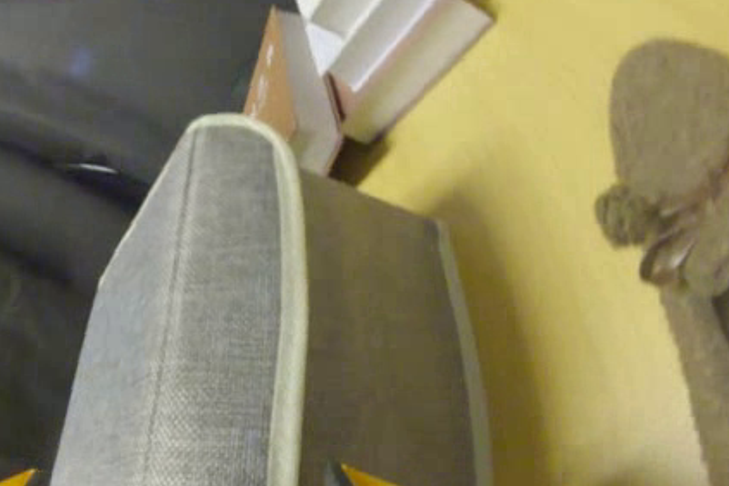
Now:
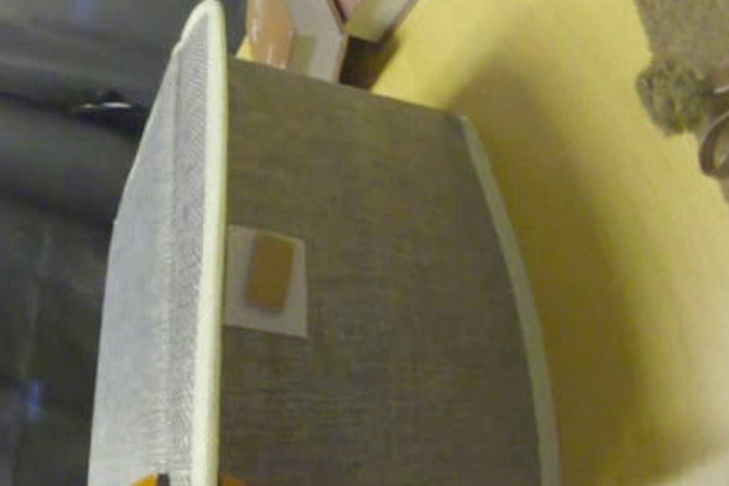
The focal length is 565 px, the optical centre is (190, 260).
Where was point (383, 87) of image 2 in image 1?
[369, 187]
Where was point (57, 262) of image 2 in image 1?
[21, 312]
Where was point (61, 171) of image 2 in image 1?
[34, 224]
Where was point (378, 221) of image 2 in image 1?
[350, 307]
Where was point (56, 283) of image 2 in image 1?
[16, 332]
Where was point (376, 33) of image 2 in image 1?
[369, 136]
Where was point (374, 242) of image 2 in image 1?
[345, 325]
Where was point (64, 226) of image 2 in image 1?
[31, 277]
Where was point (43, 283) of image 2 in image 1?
[1, 328]
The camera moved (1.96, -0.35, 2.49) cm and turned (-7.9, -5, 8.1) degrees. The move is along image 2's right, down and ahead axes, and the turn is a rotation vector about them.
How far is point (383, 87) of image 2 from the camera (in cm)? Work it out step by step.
Match in image 1: (369, 187)
Lens distortion: too large to triangulate
Depth ≈ 39.1 cm
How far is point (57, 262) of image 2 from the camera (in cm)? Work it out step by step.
Match in image 1: (21, 312)
Lens distortion: too large to triangulate
Depth ≈ 93.6 cm
